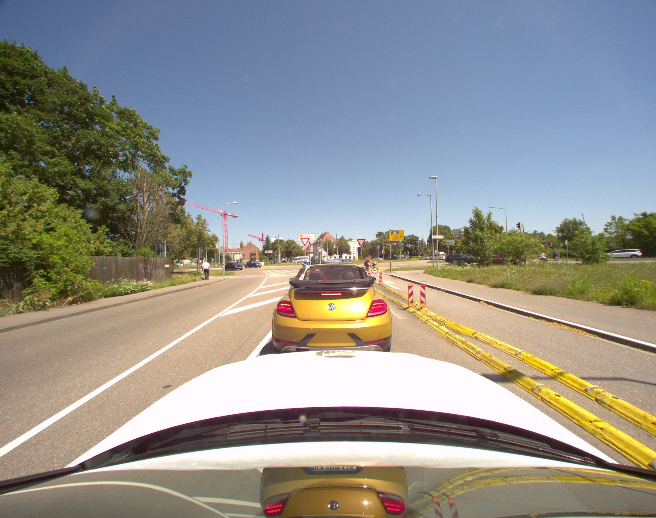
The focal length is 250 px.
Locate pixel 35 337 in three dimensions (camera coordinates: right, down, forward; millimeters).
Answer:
(-6771, 1802, 5591)

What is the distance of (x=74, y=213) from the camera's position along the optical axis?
1265cm

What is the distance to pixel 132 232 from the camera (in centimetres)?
1720

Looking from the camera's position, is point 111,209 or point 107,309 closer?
point 107,309

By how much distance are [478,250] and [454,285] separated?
14.2 meters

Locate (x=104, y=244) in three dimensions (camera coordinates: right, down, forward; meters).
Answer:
(-12.31, -0.69, 13.23)

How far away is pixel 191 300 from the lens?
35.1ft

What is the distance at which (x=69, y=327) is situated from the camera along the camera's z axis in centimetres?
655

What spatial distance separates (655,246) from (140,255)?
252 feet

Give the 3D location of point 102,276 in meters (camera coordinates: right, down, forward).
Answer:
(-11.70, 0.94, 12.48)

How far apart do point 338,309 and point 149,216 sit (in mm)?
19524

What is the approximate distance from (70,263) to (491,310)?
1595 cm

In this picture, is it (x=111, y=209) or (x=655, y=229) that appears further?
(x=655, y=229)

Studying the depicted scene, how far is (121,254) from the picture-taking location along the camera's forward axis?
16.4m

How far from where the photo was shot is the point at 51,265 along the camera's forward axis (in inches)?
393

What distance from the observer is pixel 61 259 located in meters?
10.3

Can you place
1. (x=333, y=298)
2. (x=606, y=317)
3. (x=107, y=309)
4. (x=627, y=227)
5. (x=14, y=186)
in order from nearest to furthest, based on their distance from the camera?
(x=333, y=298) < (x=606, y=317) < (x=107, y=309) < (x=14, y=186) < (x=627, y=227)

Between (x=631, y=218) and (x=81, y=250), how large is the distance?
7335 centimetres

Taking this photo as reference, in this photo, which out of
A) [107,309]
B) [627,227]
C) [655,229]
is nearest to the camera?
[107,309]

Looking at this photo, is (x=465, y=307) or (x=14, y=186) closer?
(x=465, y=307)

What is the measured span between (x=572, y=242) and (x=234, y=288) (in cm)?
3074

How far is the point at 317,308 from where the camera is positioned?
3438 millimetres

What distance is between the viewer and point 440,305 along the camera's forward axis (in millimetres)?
7762
